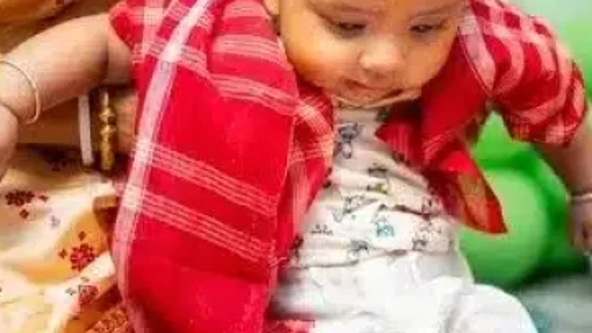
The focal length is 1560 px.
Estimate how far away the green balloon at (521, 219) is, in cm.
211.3
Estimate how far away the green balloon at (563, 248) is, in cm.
225.8
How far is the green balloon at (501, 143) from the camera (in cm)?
215.6
